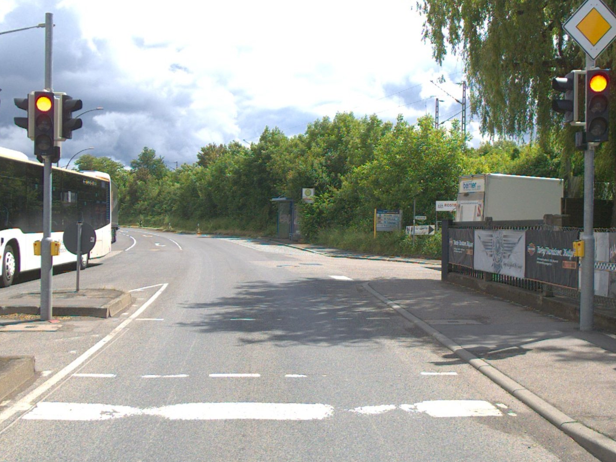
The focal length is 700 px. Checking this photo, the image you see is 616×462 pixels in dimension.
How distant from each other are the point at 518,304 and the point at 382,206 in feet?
84.6

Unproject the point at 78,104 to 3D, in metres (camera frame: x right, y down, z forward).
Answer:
(-3.34, -1.76, 10.19)

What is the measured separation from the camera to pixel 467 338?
882cm

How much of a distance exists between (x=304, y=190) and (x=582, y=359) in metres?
38.8

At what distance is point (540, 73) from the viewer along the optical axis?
17.5 meters

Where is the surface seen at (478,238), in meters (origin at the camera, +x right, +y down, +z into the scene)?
(3.62, 0.15, 14.96)

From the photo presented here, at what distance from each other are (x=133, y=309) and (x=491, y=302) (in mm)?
6140

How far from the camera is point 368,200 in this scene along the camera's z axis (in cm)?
3826

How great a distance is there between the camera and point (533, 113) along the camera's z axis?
21.4 metres

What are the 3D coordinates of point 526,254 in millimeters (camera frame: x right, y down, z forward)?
(3742, 392, 12106)

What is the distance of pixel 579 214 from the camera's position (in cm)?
2125

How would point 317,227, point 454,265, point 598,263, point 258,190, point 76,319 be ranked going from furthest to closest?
point 258,190 → point 317,227 → point 454,265 → point 76,319 → point 598,263

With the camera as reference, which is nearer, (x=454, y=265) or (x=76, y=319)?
(x=76, y=319)

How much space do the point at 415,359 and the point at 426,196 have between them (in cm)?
2881

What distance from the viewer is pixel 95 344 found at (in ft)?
27.9

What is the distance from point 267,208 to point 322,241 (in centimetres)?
1879

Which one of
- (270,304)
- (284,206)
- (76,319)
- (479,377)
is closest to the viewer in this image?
(479,377)

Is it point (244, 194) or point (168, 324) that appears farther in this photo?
point (244, 194)

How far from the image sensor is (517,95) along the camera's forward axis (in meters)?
19.0

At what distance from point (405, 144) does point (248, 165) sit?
2980 cm

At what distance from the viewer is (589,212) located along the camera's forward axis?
2145 cm

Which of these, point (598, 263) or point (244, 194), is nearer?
point (598, 263)

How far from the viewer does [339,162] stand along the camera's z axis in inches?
1856
